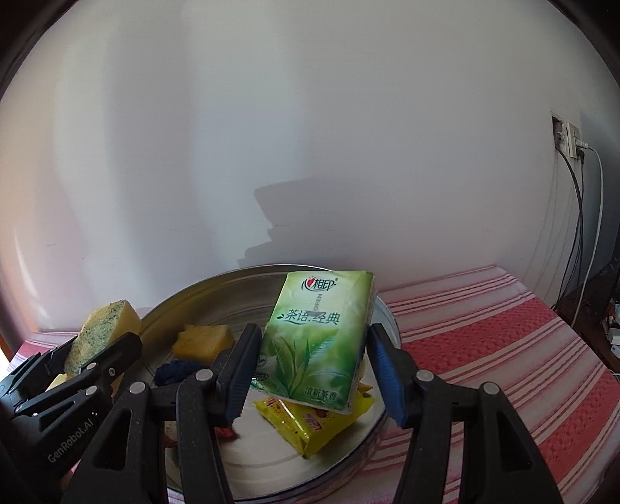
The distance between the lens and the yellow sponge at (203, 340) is 233 mm.
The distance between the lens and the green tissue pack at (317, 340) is 104 mm.
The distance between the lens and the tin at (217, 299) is 277 mm.
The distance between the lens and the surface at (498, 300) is 254 mm.
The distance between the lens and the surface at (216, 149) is 229 mm.
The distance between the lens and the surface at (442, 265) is 320 mm.
